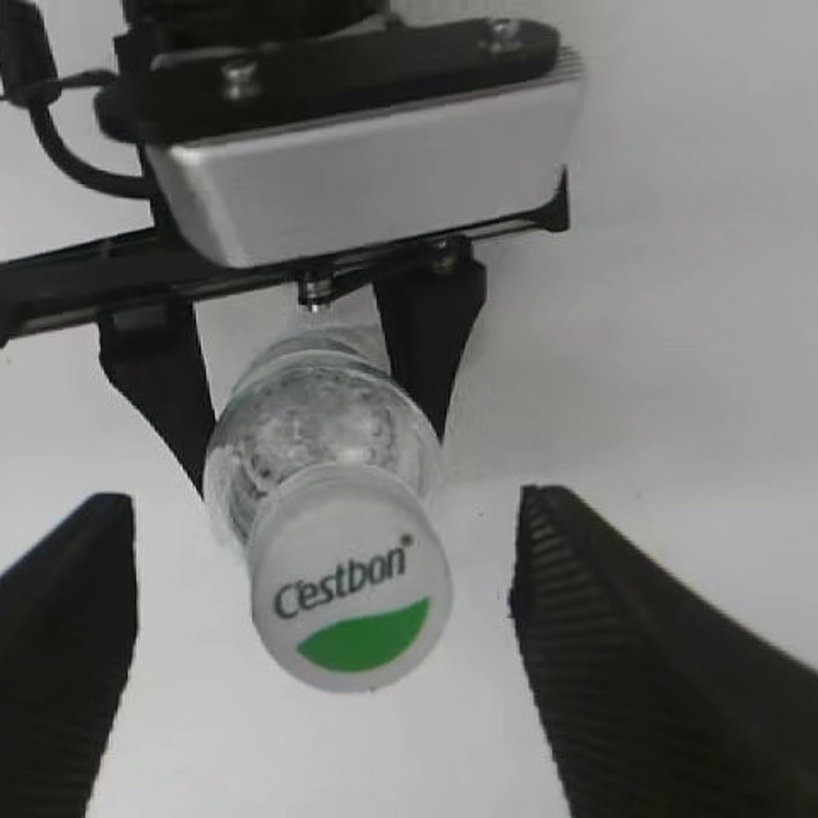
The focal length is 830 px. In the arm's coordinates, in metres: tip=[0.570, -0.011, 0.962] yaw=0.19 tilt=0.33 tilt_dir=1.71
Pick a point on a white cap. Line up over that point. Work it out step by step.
White cap: at (348, 597)
Where the gripper would land: (332, 552)
Gap right in the image: about 0.003 m
Gap up in the image: about -0.007 m
Image right, in the arm's axes = (cos(yaw), sin(yaw)) = (cos(0.19), sin(0.19)) = (0.982, 0.189)
Image up, in the arm's axes = (-sin(yaw), cos(yaw)) = (-0.189, 0.982)
Move = gap right * image right + gap up * image up = 0.003 * (0.982, 0.189) + (-0.007) * (-0.189, 0.982) = (0.004, -0.006) m
Target = tip + move = (0.570, -0.011) + (0.004, -0.006) = (0.574, -0.017) m
Distance to move = sqrt(0.004^2 + (-0.006)^2) = 0.007 m
Lined up before the move (within 0.02 m)? 0.007 < 0.02, so yes
